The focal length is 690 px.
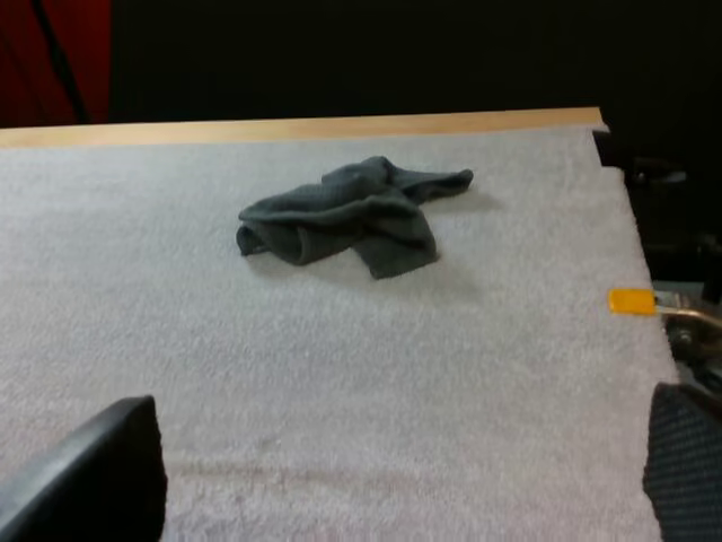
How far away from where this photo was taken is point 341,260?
0.640 meters

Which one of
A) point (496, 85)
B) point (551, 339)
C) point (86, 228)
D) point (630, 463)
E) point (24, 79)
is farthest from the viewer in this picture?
point (24, 79)

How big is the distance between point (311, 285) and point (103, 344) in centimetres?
18.4

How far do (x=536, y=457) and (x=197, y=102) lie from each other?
93.0 centimetres

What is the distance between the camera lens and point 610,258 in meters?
0.601

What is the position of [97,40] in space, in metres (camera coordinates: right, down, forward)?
(-0.512, -0.455, 1.307)

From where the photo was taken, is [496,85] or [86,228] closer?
[86,228]

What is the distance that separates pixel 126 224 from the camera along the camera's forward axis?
725mm

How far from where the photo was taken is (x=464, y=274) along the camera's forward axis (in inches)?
23.80

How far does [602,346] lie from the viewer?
1.716 feet

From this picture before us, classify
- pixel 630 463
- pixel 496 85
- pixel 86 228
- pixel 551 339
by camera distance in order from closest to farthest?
pixel 630 463 < pixel 551 339 < pixel 86 228 < pixel 496 85

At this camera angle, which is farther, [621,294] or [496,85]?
[496,85]

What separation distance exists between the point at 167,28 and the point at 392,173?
65.5 centimetres

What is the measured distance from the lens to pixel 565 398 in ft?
1.611

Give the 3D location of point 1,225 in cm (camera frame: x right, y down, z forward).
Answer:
(-39.8, -6.1, 75.1)

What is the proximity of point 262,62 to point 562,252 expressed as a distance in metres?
0.692

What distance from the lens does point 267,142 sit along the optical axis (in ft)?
2.698

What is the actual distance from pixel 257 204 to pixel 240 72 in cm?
55.1

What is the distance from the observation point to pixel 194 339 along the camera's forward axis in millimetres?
581

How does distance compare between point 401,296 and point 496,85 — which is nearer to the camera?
point 401,296

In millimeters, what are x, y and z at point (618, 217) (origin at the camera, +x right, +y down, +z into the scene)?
(231, -59, 640)

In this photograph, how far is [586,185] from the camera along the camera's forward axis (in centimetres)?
69.2

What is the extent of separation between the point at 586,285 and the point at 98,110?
1.105 metres
